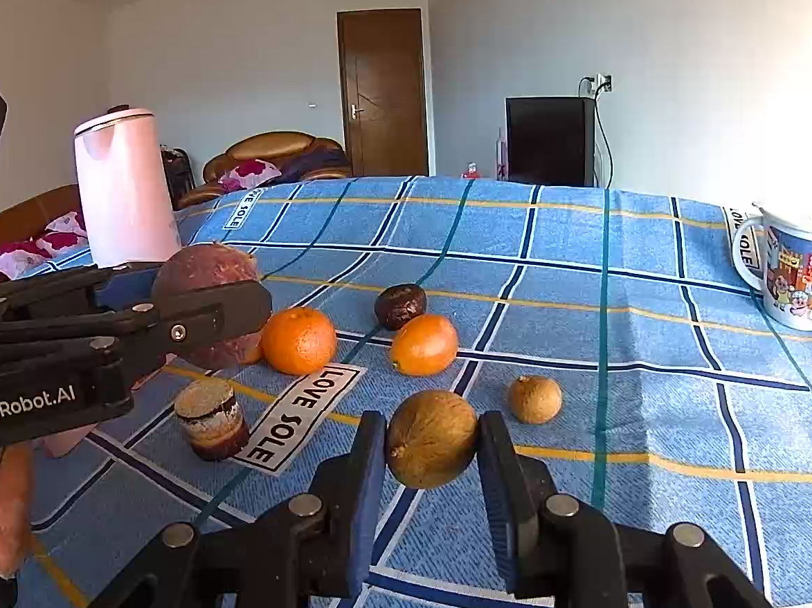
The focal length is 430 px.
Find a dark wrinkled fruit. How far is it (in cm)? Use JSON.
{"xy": [400, 306], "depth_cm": 29.1}
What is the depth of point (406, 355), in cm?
23.6
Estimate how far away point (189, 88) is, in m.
3.386
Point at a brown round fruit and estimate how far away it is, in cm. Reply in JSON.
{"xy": [432, 438], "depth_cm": 10.8}
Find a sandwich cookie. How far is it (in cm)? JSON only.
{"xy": [212, 417], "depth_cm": 17.8}
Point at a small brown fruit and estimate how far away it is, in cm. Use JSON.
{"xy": [535, 400], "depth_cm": 19.5}
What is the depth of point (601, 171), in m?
1.611
